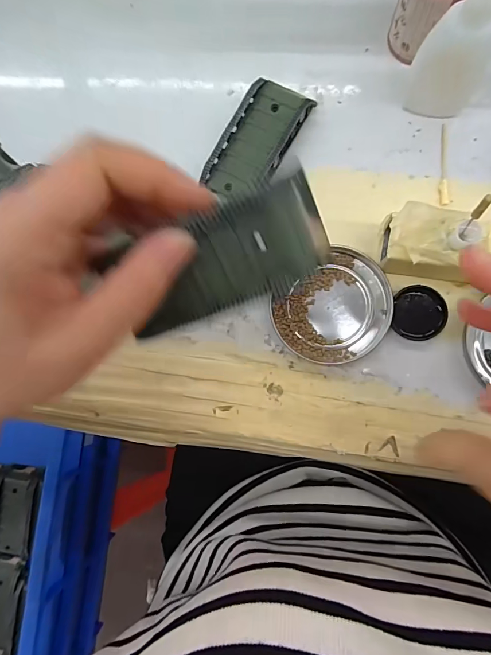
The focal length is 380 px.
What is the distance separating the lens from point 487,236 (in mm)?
222

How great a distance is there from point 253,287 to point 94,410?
0.575 ft

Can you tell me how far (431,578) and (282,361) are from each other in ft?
0.510

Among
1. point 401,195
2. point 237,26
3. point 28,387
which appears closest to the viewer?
point 28,387

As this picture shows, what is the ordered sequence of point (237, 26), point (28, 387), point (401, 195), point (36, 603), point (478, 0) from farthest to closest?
point (36, 603)
point (237, 26)
point (401, 195)
point (478, 0)
point (28, 387)

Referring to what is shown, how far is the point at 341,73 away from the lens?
0.281 metres

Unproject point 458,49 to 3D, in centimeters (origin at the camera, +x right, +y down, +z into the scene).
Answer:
(12.3, -16.1, 21.8)

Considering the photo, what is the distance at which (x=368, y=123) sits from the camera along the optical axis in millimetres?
275

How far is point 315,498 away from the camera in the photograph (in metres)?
0.338

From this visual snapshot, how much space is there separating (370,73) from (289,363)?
0.222 meters

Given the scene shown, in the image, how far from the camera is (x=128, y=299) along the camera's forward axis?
141mm

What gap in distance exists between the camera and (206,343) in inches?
10.60

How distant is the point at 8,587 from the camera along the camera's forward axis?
0.430 meters

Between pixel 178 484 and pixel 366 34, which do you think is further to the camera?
pixel 178 484

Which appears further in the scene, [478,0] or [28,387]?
[478,0]

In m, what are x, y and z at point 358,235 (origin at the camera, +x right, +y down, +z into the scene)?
(0.078, -0.063, 0.259)

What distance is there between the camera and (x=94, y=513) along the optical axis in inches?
19.13

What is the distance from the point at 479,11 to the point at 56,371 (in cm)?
27.5

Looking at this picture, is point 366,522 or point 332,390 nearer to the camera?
point 332,390

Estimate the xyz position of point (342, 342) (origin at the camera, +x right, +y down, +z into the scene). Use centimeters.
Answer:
(6.6, 1.0, 25.6)

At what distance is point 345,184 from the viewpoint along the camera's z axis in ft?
0.879

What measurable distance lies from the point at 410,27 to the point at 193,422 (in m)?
0.304

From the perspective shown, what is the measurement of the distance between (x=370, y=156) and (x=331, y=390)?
0.558 ft
